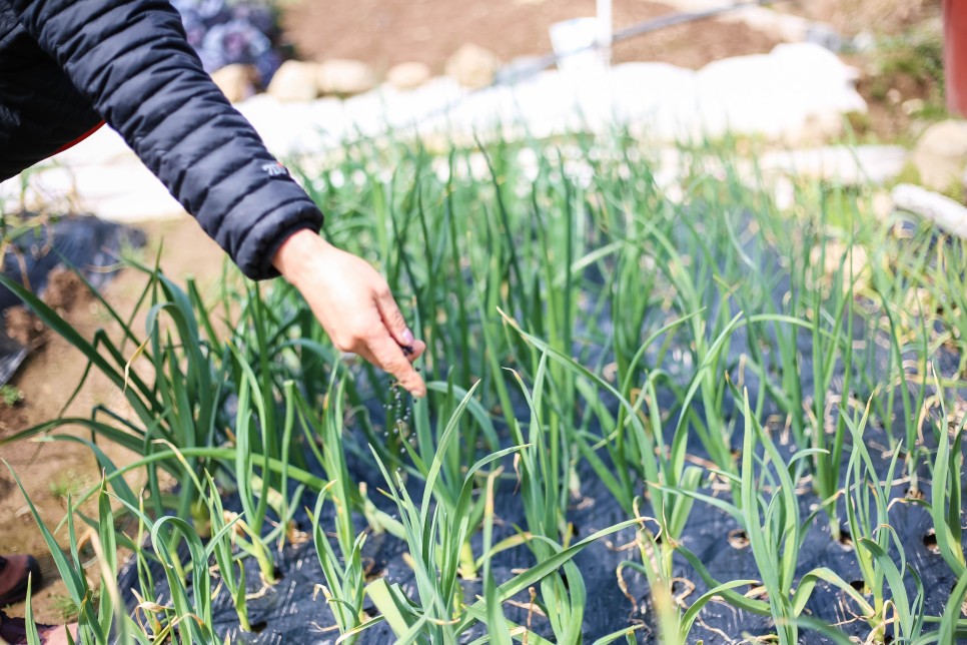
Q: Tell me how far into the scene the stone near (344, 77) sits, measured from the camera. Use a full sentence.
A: Relative to the camera, the stone near (344, 77) sits at a depth of 3735 mm.
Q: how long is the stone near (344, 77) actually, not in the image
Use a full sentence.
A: The length of the stone near (344, 77) is about 180 mm.
